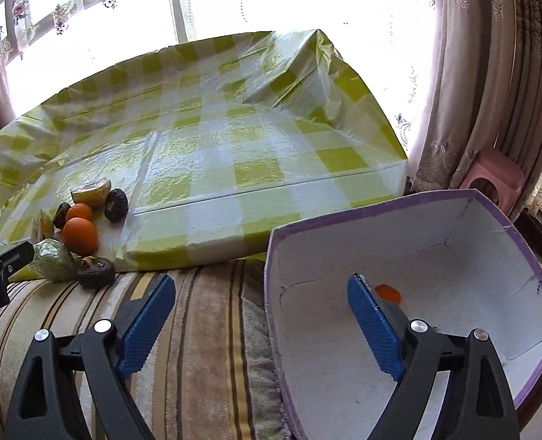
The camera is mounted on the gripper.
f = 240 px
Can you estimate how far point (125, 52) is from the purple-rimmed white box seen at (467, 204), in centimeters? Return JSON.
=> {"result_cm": 94.2}
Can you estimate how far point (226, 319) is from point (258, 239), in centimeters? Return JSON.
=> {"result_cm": 8.1}
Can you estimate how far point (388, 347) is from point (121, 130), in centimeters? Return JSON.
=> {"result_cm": 63.2}
